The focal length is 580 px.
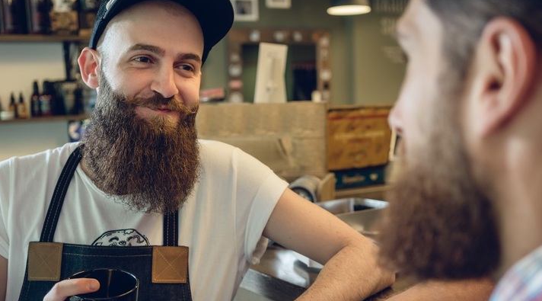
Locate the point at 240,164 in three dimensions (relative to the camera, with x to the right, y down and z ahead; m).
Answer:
(-0.08, 0.04, 1.53)

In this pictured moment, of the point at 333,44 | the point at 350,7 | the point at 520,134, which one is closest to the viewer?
the point at 520,134

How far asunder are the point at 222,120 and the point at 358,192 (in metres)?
1.33

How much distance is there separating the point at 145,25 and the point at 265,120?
4.33 feet

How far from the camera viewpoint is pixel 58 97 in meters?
3.80

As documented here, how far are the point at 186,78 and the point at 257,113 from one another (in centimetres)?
123

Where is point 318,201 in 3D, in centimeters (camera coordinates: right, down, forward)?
(18, 19, 215)

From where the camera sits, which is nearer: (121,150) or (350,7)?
(121,150)

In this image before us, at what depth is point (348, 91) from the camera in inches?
305

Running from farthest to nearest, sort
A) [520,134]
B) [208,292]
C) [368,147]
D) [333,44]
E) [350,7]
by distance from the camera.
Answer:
[333,44], [350,7], [368,147], [208,292], [520,134]

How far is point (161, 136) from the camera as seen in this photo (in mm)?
1470

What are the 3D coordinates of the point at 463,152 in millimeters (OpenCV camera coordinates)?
(198, 2, 591)

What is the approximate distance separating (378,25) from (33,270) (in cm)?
709

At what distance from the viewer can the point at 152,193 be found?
56.0 inches

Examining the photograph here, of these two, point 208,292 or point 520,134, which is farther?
point 208,292

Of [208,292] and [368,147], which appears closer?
[208,292]

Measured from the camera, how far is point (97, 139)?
4.91 feet

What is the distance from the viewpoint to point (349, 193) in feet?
11.7

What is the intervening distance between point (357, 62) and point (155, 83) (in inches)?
255

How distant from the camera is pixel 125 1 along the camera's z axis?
142 cm

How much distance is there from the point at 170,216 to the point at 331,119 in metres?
2.06

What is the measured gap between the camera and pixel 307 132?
280 cm

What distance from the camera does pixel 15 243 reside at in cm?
135
